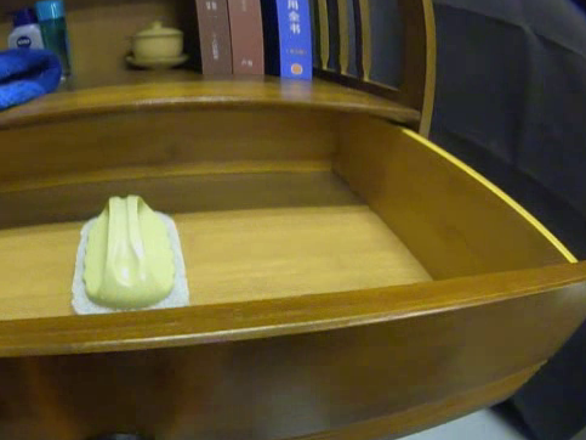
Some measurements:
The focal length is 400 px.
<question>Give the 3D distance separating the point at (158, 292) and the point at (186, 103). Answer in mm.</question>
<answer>155</answer>
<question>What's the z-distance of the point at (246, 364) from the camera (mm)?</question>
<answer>105</answer>
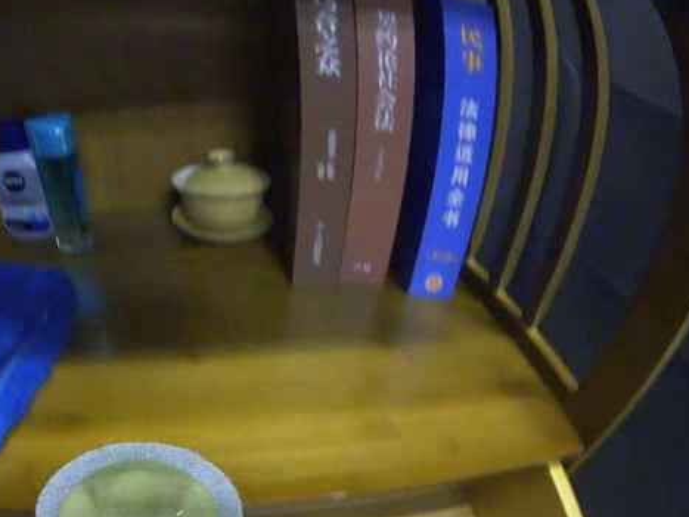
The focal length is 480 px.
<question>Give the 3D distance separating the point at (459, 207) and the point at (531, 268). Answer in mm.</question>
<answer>73</answer>
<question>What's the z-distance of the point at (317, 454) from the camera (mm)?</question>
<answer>229</answer>
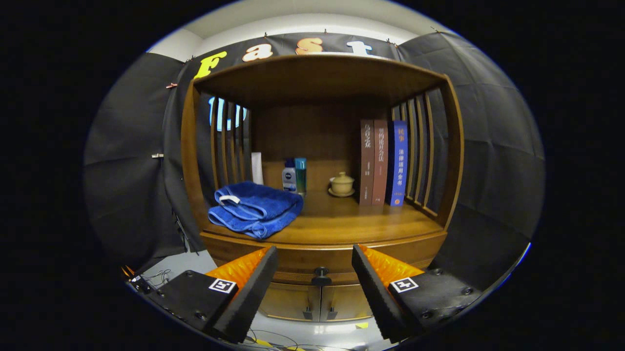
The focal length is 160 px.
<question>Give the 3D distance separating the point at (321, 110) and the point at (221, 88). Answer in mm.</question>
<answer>367</answer>
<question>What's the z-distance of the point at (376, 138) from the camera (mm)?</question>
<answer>391</answer>
